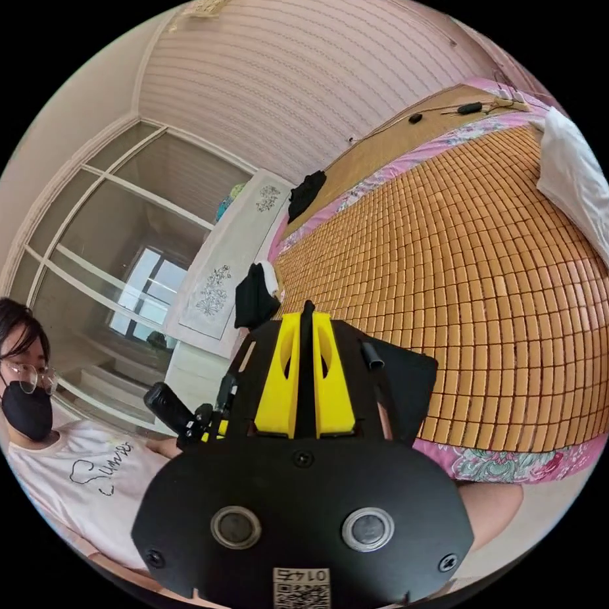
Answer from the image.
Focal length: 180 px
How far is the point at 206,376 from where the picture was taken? Roughly 50.0 in.
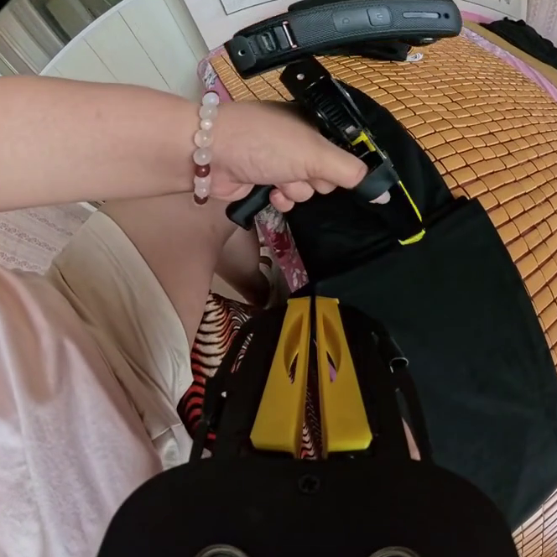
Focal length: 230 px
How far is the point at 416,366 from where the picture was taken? Roughly 7.9 in.
